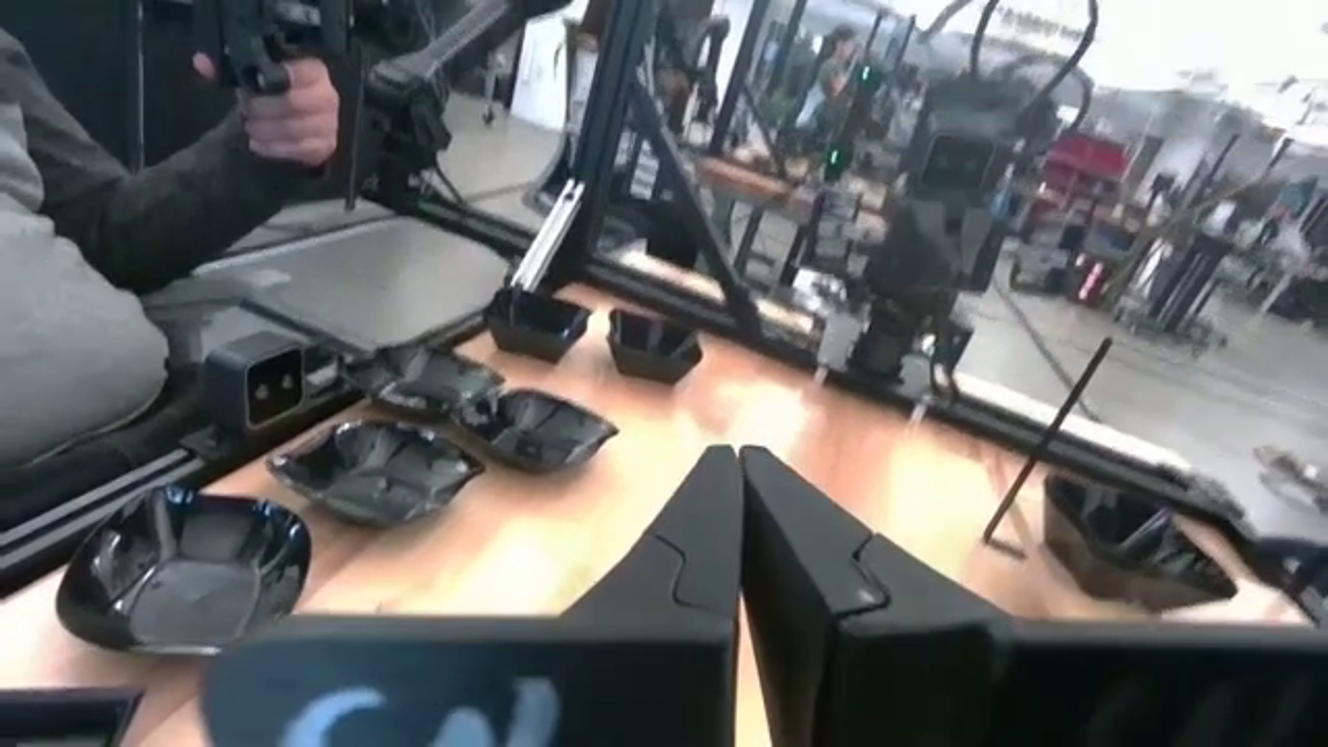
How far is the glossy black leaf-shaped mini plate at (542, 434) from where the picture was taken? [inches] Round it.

17in

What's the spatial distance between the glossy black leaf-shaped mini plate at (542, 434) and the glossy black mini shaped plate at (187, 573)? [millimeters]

196mm

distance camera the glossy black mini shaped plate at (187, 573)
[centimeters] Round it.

27cm

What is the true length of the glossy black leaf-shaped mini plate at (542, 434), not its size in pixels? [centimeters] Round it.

9cm

